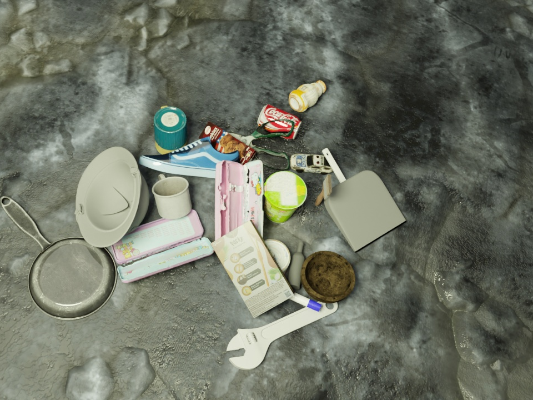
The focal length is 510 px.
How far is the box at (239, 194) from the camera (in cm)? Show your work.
Edges: (219, 162), (218, 238)
Physical span ≈ 17.3 cm
Span in pixels = √((219 − 218)² + (238 − 162)²) = 76 px
Distance = focal length × physical span ÷ span in pixels = 510 × 17.3 ÷ 76 = 116.1 cm
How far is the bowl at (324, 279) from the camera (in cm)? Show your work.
Edges: (300, 276), (355, 276)
Physical span ≈ 12.3 cm
Span in pixels = 355 − 300 = 55 px
Distance = focal length × physical span ÷ span in pixels = 510 × 12.3 ÷ 55 = 114.1 cm
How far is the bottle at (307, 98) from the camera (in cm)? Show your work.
Edges: (290, 107), (325, 83)
Physical span ≈ 11.4 cm
Span in pixels = √((325 − 290)² + (107 − 83)²) = 42 px
Distance = focal length × physical span ÷ span in pixels = 510 × 11.4 ÷ 42 = 138.4 cm
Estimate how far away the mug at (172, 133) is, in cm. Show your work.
Edges: (167, 106), (167, 153)
Physical span ≈ 11.8 cm
Span in pixels = 153 − 106 = 47 px
Distance = focal length × physical span ÷ span in pixels = 510 × 11.8 ÷ 47 = 128.0 cm
